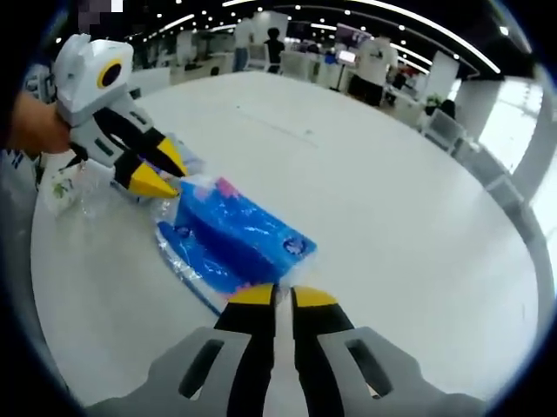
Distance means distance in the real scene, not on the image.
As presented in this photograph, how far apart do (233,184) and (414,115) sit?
2837mm

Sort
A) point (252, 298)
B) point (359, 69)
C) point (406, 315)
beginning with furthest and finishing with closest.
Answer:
1. point (359, 69)
2. point (406, 315)
3. point (252, 298)

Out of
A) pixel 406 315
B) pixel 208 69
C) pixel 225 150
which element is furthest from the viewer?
pixel 208 69

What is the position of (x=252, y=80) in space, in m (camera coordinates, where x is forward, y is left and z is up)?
(0.692, 0.132, 0.568)

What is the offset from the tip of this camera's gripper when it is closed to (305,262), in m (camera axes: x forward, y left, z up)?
(0.037, -0.010, 0.002)

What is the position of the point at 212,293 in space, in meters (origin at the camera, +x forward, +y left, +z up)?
(0.133, 0.057, -0.073)

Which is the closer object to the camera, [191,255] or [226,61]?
[191,255]

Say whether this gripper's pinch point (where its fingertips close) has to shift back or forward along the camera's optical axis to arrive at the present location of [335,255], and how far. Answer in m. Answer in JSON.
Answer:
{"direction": "forward", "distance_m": 0.047}

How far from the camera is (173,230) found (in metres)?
0.16

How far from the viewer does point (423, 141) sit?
546mm

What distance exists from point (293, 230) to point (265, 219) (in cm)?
2.9

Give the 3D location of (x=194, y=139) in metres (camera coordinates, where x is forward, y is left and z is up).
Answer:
(0.287, 0.155, 0.117)

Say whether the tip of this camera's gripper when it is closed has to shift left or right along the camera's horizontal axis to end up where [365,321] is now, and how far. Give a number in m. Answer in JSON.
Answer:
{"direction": "right", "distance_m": 0.065}

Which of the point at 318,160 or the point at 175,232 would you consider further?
the point at 318,160

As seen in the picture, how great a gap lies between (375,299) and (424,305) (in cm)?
7.4

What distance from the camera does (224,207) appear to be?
6.70 inches

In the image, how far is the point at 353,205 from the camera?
0.23 metres

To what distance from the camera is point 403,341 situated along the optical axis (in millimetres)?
113

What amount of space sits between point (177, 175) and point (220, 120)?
0.24 m

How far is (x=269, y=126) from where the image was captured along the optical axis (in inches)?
13.74

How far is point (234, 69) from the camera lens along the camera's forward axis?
2794 mm

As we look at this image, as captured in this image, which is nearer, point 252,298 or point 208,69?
point 252,298

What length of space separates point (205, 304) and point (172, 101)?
1.936 feet

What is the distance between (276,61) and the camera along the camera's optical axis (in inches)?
87.62

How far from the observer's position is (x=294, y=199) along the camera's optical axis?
220 millimetres

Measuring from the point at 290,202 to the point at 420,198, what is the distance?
9.84 inches

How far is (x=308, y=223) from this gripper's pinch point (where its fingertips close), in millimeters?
81
